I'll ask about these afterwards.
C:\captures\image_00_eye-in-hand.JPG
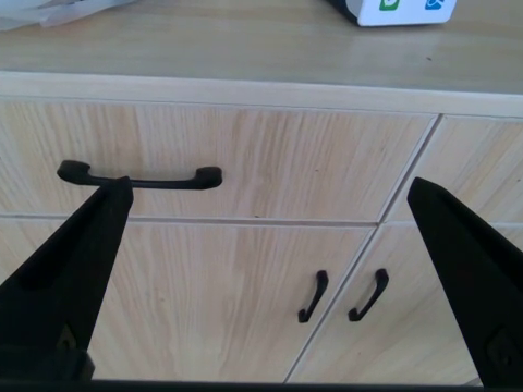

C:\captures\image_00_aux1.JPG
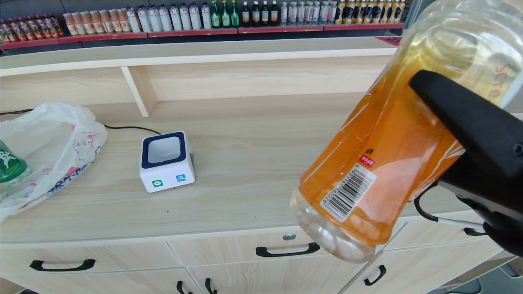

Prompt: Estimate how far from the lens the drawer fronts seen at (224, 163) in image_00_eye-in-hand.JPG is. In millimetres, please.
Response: 284

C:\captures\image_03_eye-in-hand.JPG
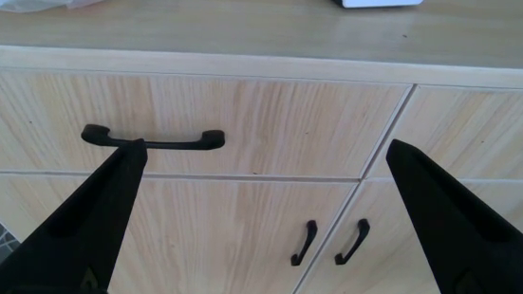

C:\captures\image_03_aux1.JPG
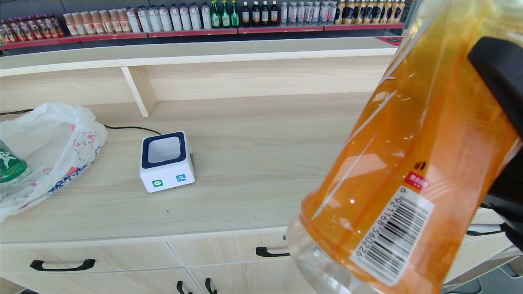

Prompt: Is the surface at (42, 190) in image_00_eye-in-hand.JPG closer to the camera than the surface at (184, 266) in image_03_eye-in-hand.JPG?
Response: yes

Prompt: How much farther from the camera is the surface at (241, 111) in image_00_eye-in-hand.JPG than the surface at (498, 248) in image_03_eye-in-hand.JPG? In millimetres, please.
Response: 174

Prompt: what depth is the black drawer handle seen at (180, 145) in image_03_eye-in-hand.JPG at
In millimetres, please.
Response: 277

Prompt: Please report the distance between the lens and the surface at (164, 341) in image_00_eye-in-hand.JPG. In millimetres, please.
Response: 533

